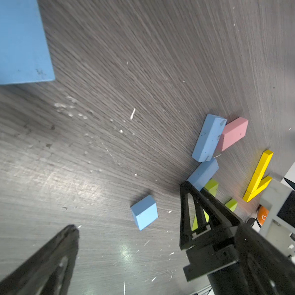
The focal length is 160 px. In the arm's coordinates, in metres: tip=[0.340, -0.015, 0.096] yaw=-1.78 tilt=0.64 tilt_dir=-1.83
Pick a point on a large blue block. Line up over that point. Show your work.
Large blue block: at (8, 40)
Spot straight below the gripper: (101, 164)
Gap right in the image ≈ -0.037 m
Gap up in the image ≈ 0.092 m
Image right, in the arm's axes = (cos(yaw), sin(yaw)) = (cos(-1.78), sin(-1.78)) = (-0.208, -0.978)
Image up, in the arm's axes = (-sin(yaw), cos(yaw)) = (0.978, -0.208)
Move = gap right × image right + gap up × image up = -0.037 × (-0.208, -0.978) + 0.092 × (0.978, -0.208) = (0.098, 0.017) m
New position = tip + move = (0.340, -0.015) + (0.098, 0.017) = (0.438, 0.002) m
Length of the move = √(0.098² + 0.017²) = 0.099 m
Lined up already (within 0.02 m)? 0.099 ≥ 0.02, so no
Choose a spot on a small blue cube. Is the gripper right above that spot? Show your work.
Small blue cube: at (144, 212)
Spot straight below the gripper: (101, 164)
Gap right in the image ≈ 0.035 m
Gap up in the image ≈ -0.071 m
Image right, in the arm's axes = (cos(yaw), sin(yaw)) = (cos(-1.78), sin(-1.78)) = (-0.208, -0.978)
Image up, in the arm's axes = (-sin(yaw), cos(yaw)) = (0.978, -0.208)
Move = gap right × image right + gap up × image up = 0.035 × (-0.208, -0.978) + (-0.071) × (0.978, -0.208) = (-0.077, -0.019) m
New position = tip + move = (0.340, -0.015) + (-0.077, -0.019) = (0.263, -0.034) m
Length of the move = √((-0.077)² + (-0.019)²) = 0.079 m
Lined up (within 0.02 m)? 0.079 ≥ 0.02, so no
